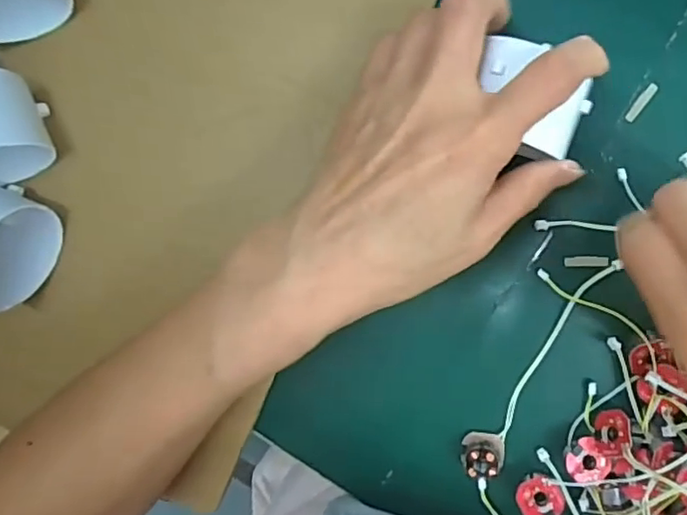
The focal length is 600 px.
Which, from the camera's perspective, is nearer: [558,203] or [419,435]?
[558,203]

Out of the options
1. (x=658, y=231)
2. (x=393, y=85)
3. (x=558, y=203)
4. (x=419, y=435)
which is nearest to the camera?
(x=658, y=231)

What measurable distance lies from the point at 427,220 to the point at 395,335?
0.280 ft

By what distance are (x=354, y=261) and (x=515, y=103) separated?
0.078 metres

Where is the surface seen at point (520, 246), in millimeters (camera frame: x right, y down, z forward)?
(80, -5, 261)

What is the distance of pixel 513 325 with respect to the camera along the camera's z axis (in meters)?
0.268

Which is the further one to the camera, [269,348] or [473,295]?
[473,295]

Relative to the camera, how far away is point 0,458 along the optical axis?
266mm

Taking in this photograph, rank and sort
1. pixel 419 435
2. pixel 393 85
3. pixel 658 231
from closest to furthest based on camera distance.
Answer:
pixel 658 231, pixel 393 85, pixel 419 435

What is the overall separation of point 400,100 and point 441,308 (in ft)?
0.334

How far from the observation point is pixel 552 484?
0.262 metres

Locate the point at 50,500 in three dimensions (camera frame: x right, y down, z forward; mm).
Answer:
(-106, 89, 245)

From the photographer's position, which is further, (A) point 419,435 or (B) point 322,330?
(A) point 419,435

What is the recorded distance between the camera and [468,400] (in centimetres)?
27.7

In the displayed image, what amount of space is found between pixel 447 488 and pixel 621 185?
16.1cm

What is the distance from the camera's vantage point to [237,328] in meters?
0.220

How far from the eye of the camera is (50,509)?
0.244m

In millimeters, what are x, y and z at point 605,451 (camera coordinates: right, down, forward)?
(114, 85, 252)

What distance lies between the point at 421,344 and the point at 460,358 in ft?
0.063

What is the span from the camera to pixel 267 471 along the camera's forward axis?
43.6 centimetres

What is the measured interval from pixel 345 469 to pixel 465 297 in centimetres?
10.0

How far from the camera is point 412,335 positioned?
0.897ft

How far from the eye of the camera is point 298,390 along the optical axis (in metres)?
0.286
